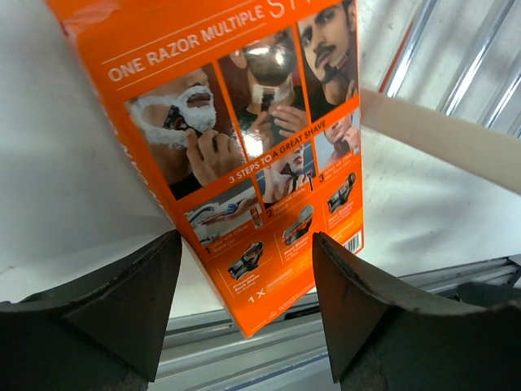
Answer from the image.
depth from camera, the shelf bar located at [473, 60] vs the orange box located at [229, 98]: farther
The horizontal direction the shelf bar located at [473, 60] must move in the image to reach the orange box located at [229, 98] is left.
